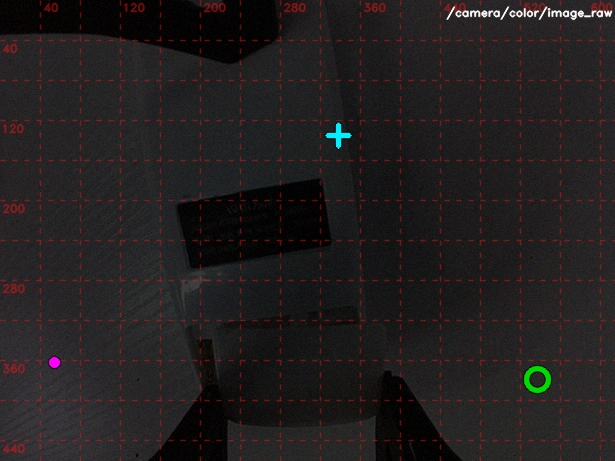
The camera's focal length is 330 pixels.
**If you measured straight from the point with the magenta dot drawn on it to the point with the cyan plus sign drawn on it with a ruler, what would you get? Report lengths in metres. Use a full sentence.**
The segment joining the point with the magenta dot drawn on it and the point with the cyan plus sign drawn on it has a length of 0.141 m.

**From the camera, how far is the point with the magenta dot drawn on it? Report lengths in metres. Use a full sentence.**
The point with the magenta dot drawn on it sits 0.104 m from the camera.

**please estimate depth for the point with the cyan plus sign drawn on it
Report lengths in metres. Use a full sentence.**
The estimated depth of the point with the cyan plus sign drawn on it from the camera is 0.079 m.

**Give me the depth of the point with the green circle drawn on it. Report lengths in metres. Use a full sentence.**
The point with the green circle drawn on it sits 0.122 m from the camera.

